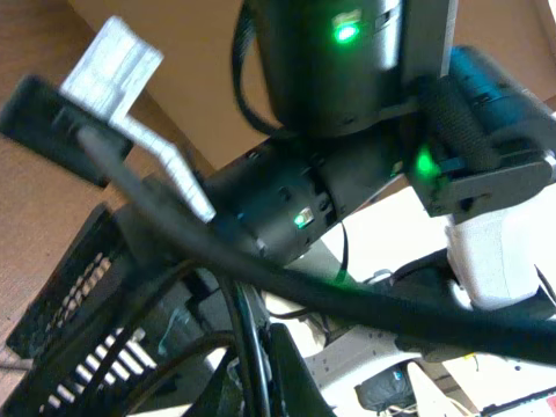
[request] Which one is deeper in the image, the spot at pixel 408,116 or the spot at pixel 473,29?
[reply] The spot at pixel 473,29.
[request] Say how far the spot at pixel 198,365 is from the spot at pixel 96,17. (Unit: mm)
[reply] roughly 936 millimeters
[request] Which of these two is further from the camera: the spot at pixel 96,17, the spot at pixel 198,365?
[reply] The spot at pixel 96,17, I'd say.
[request] distance camera the spot at pixel 440,58
(Unit: mm)
[reply] Roughly 150 millimeters from the viewpoint.
